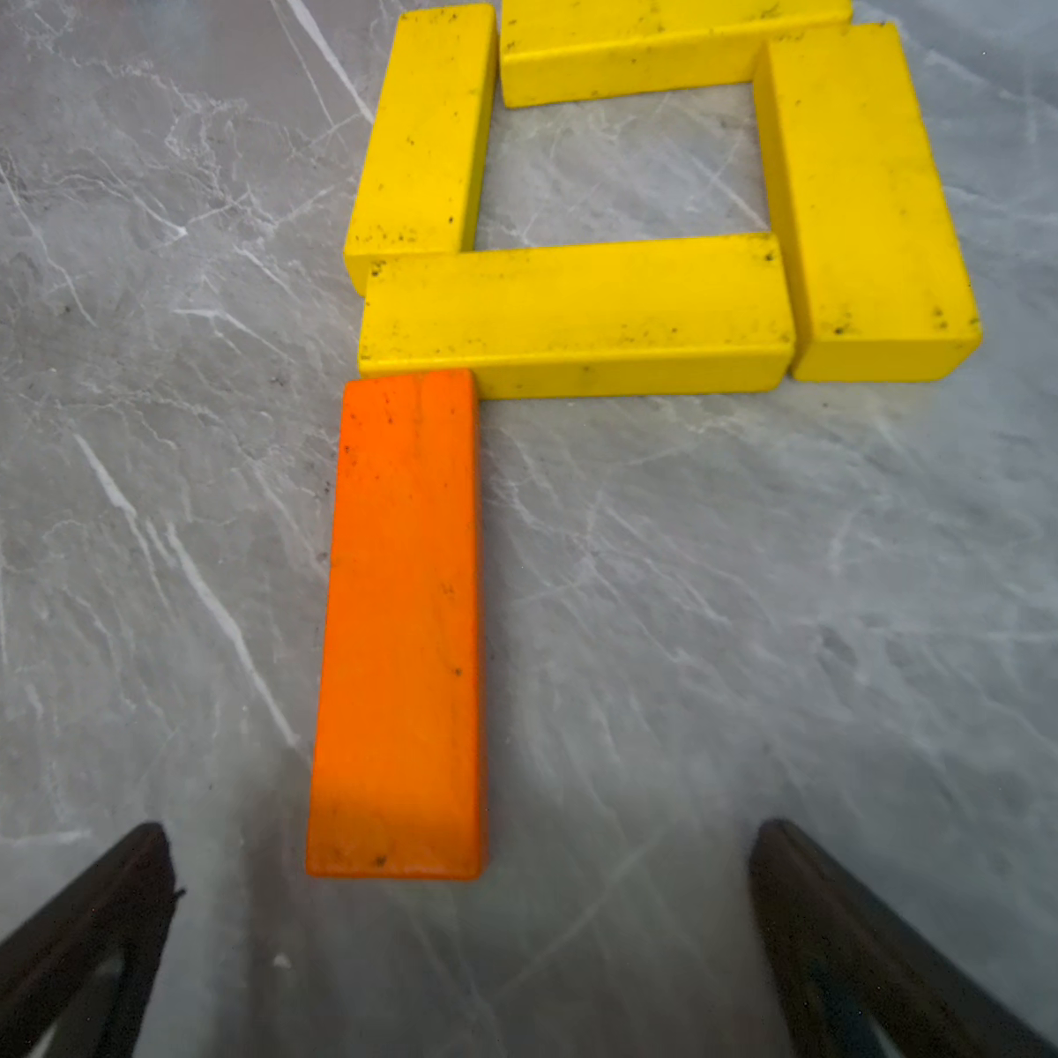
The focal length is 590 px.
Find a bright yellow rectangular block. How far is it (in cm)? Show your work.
Pixel: (422, 170)
Edges: (371, 139), (483, 159)
Span in the image = √((483 − 371)² + (159 − 139)²) = 114 px
Physical span ≈ 3.1 cm
Depth = focal length × physical span ÷ span in the image = 590 × 3.1 ÷ 114 = 16.0 cm
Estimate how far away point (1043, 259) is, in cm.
13.2
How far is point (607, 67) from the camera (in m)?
0.164
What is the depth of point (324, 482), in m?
0.139
